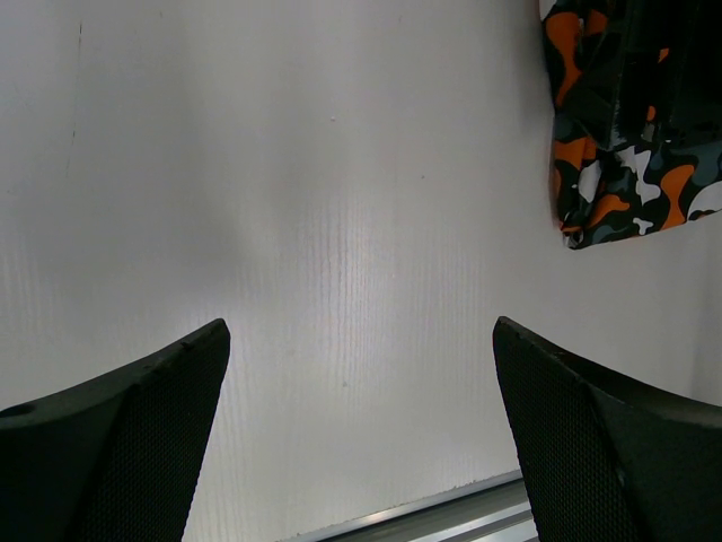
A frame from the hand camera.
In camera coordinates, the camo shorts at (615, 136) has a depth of 26.3 cm.
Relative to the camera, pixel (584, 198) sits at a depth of 31.5 cm.
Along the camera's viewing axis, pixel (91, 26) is 20.3 cm out.
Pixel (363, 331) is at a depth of 28.2 cm.
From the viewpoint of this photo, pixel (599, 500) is 8.4 cm away.
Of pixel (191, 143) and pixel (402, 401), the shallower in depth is pixel (191, 143).
